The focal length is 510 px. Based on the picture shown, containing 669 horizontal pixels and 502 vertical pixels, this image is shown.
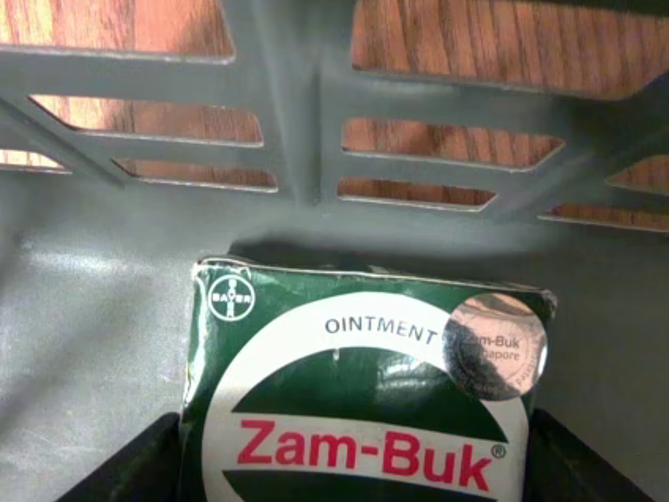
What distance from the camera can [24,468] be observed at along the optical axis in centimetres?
10.6

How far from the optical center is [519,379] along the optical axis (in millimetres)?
80

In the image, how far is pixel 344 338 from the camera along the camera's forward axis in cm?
8.3

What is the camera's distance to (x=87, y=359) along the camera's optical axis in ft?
0.350

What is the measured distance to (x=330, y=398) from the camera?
0.081 meters

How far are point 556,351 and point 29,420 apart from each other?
112mm

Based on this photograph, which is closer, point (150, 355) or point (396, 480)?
point (396, 480)

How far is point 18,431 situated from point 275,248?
66mm

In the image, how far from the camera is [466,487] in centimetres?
7.8

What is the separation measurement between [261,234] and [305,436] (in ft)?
0.138

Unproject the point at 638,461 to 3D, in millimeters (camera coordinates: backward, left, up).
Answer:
(-110, -67, -46)

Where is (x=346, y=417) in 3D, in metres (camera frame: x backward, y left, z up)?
(-0.081, -0.002, -0.026)

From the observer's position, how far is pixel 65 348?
106 millimetres

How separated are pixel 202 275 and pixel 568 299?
0.075m

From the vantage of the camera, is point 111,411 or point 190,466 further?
point 111,411

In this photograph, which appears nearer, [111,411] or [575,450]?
[575,450]

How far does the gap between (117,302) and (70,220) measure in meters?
0.019

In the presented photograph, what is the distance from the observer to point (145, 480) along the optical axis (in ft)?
0.247

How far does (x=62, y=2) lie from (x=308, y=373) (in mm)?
101

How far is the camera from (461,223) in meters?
0.105

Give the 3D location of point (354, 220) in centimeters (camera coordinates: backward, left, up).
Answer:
(-10.4, -0.4, 0.6)
